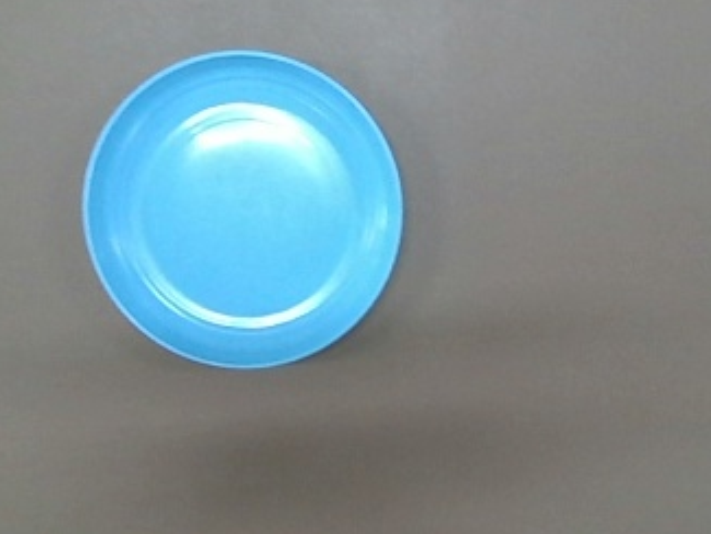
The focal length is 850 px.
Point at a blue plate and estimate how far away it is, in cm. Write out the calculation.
Position in the image: (243, 206)
Edges: (82, 210), (403, 210)
Size in the image = 403 - 82 = 321 px
Physical size ≈ 20.0 cm
Depth = focal length * physical size / size in the image = 850 * 20.0 / 321 = 53.0 cm
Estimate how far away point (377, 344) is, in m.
0.56
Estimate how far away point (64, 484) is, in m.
0.57
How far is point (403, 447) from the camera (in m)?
0.57
